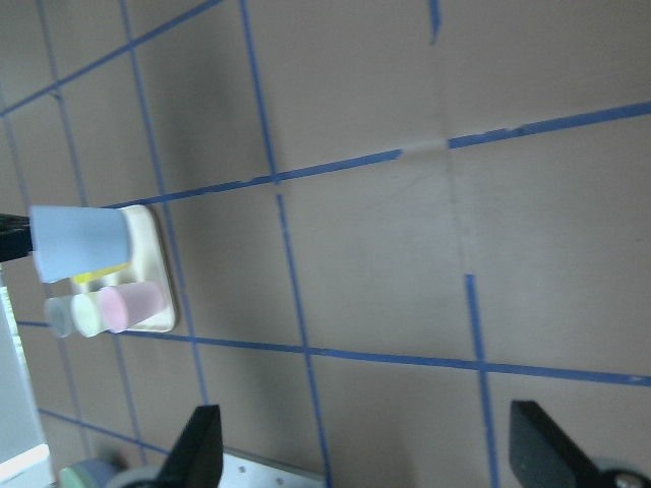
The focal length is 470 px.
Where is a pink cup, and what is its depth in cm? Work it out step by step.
Position in the image: (129, 304)
Edges: (126, 283), (138, 322)
Size in the image = √((138 − 126)² + (322 − 283)²) = 41 px
Physical size ≈ 6.6 cm
Distance = focal length × physical size / size in the image = 470 × 6.6 / 41 = 75.7 cm
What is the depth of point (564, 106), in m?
0.419
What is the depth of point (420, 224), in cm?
51.8
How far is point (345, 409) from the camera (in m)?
0.631
